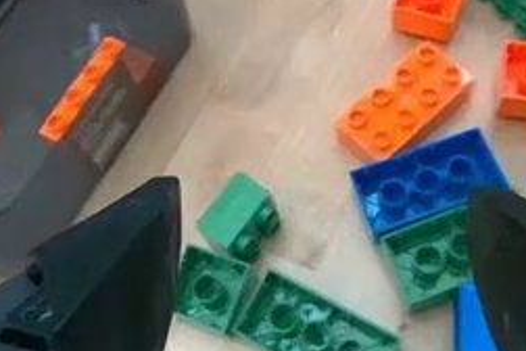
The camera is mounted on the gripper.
Which of the image's two halves, right or left, should you print if you want the orange brick at (401,109) out of the print?
Answer:
left
Scanning this image left to right, as in English, would you reach the orange brick at (401,109) after or before the centre?
Answer:
after
Which is nearer to bumping into the bottom border of the picture: the green studded plastic brick at (332,347) or the orange brick at (401,109)?
Answer:
the green studded plastic brick
If x increases rightward in the image, is the image x of the green block at (241,222) minus the image x of the green studded plastic brick at (332,347) negative or positive?
Answer:
negative
If the green studded plastic brick at (332,347) slides right in the image, does the sideways gap between it and the green block at (241,222) get smaller?
Answer:
no
